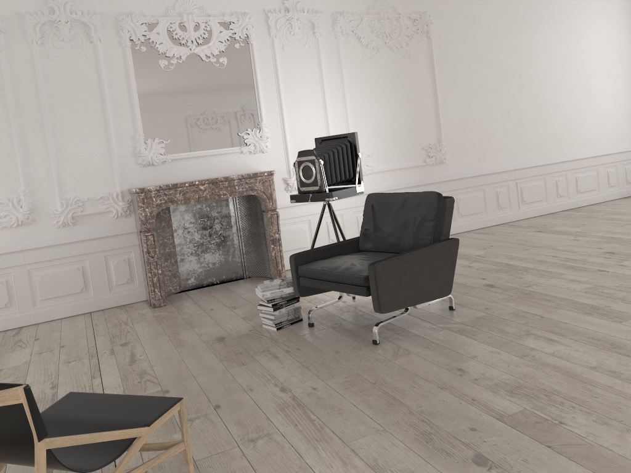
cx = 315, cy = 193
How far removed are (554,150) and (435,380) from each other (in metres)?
6.41

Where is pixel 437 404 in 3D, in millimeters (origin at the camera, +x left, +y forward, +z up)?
(-631, 2823, -1099)

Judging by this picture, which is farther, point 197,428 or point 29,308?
point 29,308

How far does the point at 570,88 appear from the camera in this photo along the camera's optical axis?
859 cm

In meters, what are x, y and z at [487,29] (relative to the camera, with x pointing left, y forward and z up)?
(-2.49, 7.89, 2.37)

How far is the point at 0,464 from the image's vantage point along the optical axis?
7.06 ft

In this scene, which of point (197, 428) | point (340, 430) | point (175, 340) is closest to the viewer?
point (340, 430)

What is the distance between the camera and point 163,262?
6.02 metres

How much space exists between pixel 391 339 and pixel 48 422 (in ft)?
7.50

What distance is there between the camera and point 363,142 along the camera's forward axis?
708 cm

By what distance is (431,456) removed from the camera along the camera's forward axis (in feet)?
7.77

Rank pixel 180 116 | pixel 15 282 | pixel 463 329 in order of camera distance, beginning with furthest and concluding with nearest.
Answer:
1. pixel 180 116
2. pixel 15 282
3. pixel 463 329

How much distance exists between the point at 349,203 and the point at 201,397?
4.02 meters

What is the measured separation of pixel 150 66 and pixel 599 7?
7.22 metres

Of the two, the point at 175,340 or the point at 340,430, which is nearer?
the point at 340,430

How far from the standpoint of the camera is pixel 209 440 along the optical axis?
2746 mm

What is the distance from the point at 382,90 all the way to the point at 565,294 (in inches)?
146

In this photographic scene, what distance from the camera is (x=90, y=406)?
237 centimetres

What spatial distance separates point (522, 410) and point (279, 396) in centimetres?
132

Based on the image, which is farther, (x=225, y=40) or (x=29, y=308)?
(x=225, y=40)

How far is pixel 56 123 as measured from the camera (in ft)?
18.4

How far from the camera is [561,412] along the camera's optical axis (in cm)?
259

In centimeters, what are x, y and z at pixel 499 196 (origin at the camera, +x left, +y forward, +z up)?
(-270, 800, -5)
